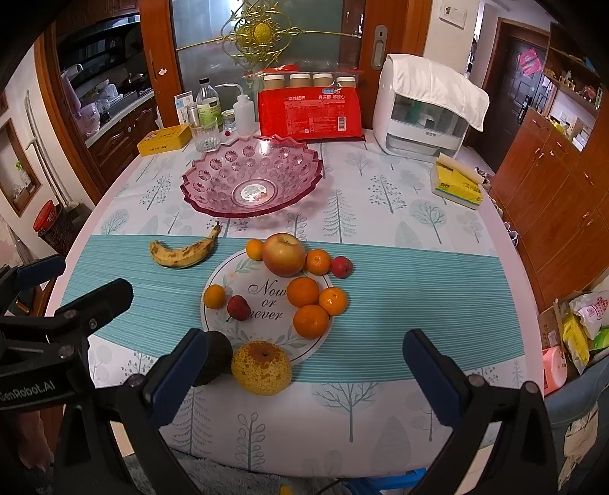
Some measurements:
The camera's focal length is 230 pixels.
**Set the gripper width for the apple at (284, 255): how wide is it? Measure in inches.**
Around 2.4 inches, I'd say.

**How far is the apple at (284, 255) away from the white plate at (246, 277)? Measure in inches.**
Around 3.3 inches.

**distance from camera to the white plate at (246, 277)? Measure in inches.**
14.1 inches from the camera.

